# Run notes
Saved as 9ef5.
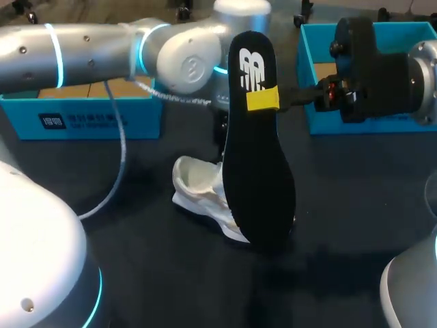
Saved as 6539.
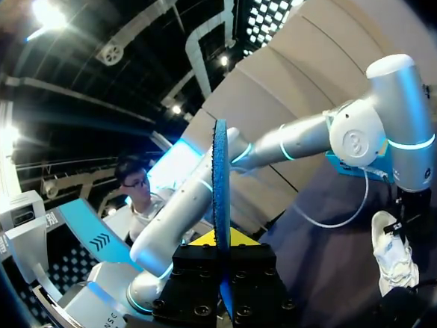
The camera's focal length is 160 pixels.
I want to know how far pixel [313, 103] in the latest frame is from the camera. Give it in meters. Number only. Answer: 1.73
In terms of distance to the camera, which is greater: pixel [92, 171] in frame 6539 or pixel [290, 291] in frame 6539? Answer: pixel [92, 171] in frame 6539
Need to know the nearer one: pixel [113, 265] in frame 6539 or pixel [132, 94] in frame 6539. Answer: pixel [113, 265] in frame 6539
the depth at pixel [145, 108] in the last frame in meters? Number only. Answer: 5.72
